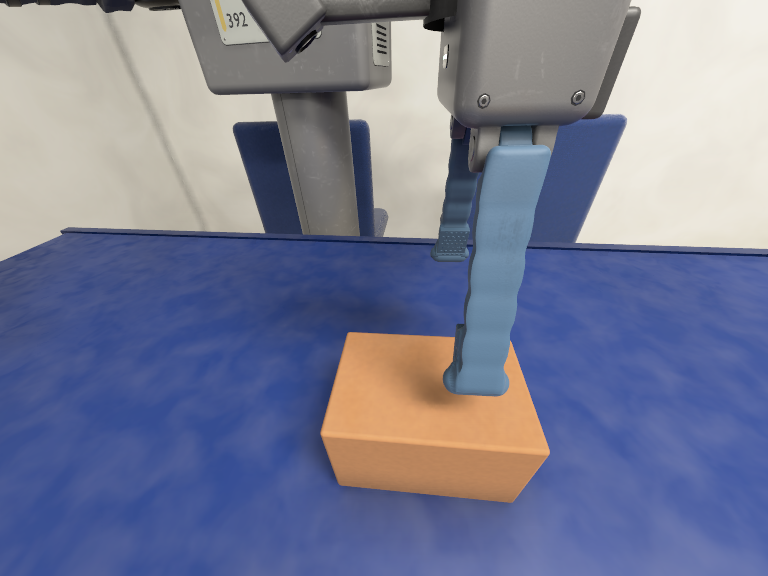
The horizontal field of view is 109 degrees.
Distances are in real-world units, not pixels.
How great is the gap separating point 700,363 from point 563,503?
25.1 cm

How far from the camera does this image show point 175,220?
75.43 inches

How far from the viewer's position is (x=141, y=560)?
19.6cm

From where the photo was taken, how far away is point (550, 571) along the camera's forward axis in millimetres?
186

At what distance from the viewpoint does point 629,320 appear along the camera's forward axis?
0.367 m

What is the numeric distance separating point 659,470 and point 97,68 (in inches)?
95.88

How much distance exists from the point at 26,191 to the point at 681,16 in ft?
9.577

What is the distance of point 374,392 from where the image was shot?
0.642ft

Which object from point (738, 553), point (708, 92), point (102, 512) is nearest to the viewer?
point (738, 553)

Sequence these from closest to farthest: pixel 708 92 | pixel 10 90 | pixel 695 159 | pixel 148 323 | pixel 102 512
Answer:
pixel 102 512
pixel 148 323
pixel 10 90
pixel 708 92
pixel 695 159

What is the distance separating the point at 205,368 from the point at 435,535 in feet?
0.955

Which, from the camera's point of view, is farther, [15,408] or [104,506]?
[15,408]

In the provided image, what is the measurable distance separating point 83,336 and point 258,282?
229 mm

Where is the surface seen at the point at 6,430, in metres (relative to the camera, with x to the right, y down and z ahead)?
(-0.375, 0.142, 0.275)

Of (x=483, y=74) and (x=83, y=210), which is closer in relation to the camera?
(x=483, y=74)

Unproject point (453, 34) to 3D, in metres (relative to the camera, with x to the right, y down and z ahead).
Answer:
(0.026, -0.096, 0.104)

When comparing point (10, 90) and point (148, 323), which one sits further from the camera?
point (10, 90)

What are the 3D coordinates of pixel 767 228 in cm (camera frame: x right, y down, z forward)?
(229.2, -35.6, 165.4)

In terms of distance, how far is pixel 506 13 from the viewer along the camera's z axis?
8.0 centimetres

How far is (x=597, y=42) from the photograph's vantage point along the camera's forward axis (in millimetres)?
82

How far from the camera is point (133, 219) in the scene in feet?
5.369

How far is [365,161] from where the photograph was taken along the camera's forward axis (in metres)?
0.868

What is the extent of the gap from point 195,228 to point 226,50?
1997 millimetres
